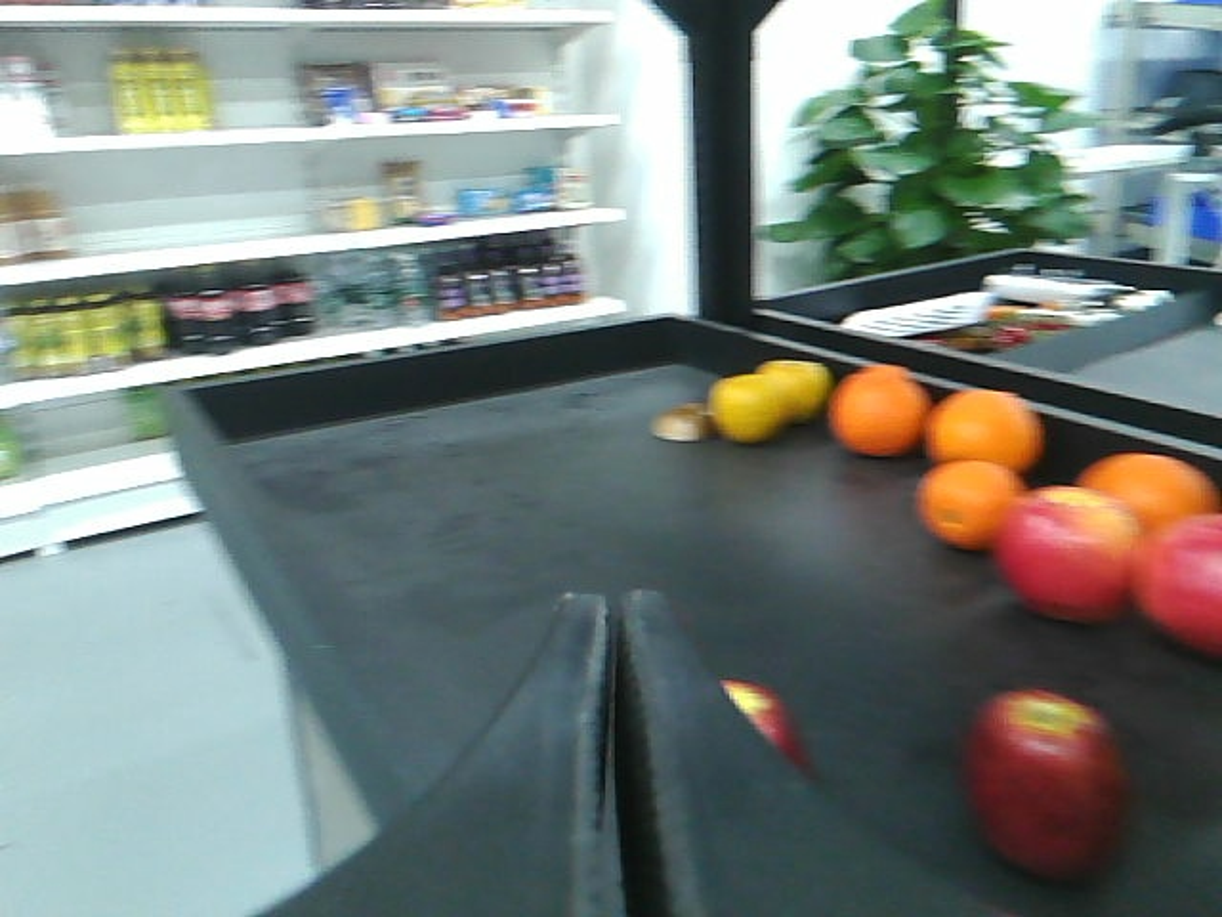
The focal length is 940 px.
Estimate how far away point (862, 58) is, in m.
2.696
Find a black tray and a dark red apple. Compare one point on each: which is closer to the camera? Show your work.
Black tray: at (405, 505), depth ≈ 92.1 cm
Dark red apple: at (1045, 768), depth ≈ 44.4 cm
Depths: 44.4 < 92.1
Closer: dark red apple
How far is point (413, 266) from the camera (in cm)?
291.2
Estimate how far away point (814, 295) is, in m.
1.550
